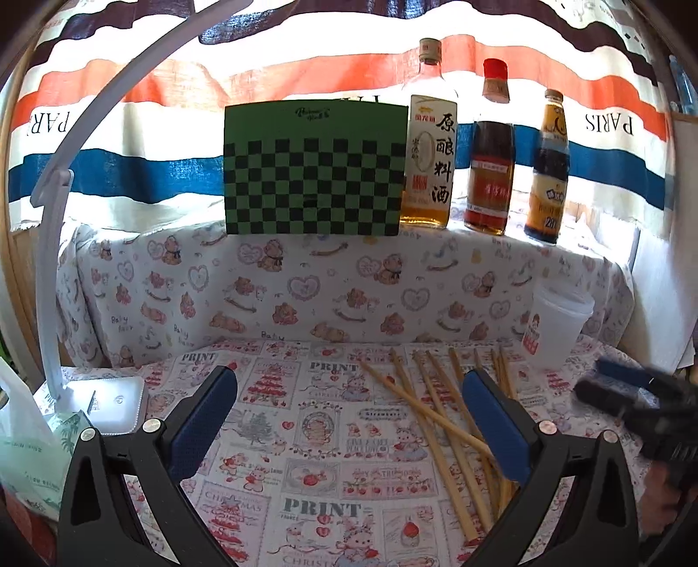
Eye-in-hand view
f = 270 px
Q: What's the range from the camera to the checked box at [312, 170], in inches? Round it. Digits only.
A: 9
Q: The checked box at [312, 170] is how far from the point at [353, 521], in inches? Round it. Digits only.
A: 11
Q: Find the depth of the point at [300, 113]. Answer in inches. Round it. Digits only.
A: 8
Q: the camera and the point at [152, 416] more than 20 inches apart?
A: no
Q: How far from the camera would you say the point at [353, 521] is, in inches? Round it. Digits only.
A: 5
